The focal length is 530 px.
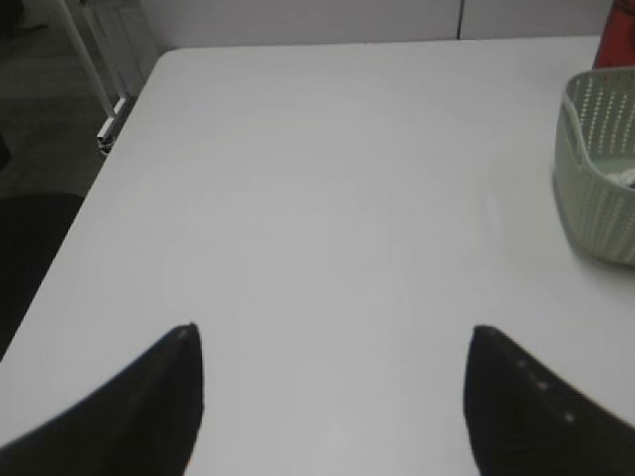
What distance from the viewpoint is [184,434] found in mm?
108

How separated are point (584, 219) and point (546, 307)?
0.234ft

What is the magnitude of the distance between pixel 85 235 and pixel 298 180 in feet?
0.66

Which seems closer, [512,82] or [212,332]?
[212,332]

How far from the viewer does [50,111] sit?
71.78 inches

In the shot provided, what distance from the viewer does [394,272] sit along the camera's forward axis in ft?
1.40

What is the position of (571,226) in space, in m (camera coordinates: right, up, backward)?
(0.201, 0.010, -0.422)

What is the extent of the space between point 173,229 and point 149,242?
23mm

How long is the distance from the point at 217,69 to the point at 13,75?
5.672 ft

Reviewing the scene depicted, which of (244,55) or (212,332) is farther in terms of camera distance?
(244,55)

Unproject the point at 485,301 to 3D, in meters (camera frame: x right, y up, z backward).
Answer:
(0.128, -0.049, -0.408)

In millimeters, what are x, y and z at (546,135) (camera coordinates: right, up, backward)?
(228, 102, -528)

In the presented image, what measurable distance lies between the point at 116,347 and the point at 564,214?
0.38 metres

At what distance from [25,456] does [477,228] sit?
0.42 metres

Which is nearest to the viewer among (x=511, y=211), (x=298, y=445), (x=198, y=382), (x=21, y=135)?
(x=198, y=382)

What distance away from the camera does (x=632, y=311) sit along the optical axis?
1.304 feet

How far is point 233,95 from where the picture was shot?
0.62 metres

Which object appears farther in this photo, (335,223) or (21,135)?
(21,135)

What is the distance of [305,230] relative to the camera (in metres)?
0.47

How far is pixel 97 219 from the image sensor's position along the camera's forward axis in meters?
0.50

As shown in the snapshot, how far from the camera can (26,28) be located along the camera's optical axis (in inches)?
86.79

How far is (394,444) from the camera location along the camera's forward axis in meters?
0.35

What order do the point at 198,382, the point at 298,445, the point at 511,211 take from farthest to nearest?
the point at 511,211, the point at 298,445, the point at 198,382
